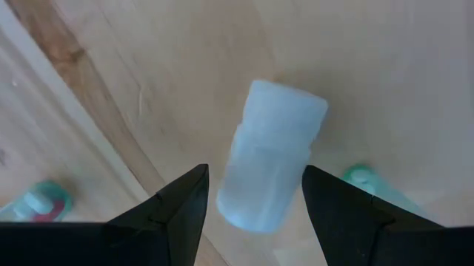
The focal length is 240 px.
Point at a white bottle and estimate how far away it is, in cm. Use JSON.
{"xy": [284, 110], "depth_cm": 9.5}
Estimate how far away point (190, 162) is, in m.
0.131
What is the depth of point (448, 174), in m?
0.151
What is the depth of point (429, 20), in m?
0.115
